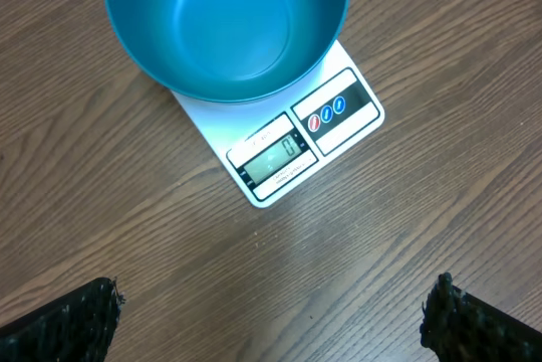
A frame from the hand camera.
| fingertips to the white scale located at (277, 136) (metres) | 0.218 |
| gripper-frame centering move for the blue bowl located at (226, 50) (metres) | left by 0.046, then up by 0.049 |
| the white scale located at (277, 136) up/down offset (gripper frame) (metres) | down by 0.022 |
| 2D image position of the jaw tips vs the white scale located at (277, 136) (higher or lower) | lower |
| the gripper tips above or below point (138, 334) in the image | above |
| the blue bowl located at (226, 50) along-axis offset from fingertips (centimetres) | 24.2 |
